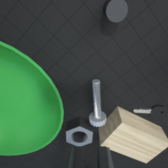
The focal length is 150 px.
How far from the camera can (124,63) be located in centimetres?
17.9

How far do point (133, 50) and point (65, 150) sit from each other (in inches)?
8.03

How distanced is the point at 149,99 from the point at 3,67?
196 millimetres

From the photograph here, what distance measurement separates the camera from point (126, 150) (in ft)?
0.693

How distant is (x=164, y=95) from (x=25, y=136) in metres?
0.206

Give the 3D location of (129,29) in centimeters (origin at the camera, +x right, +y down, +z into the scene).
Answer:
(4.9, -5.9, 15.9)

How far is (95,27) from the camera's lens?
159mm

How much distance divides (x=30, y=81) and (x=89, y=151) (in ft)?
0.542

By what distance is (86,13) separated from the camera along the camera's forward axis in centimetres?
15.2

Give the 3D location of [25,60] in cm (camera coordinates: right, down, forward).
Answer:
(-6.2, -2.5, 15.9)

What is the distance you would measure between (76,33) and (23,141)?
0.167 metres

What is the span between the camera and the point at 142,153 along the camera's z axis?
214 millimetres

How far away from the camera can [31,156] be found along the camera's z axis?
0.276 m

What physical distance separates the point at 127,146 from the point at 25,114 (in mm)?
152

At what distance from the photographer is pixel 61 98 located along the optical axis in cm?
20.7

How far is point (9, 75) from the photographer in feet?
0.609

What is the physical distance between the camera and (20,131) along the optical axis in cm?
22.0

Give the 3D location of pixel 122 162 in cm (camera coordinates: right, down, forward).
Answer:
(7.3, 14.9, 28.1)
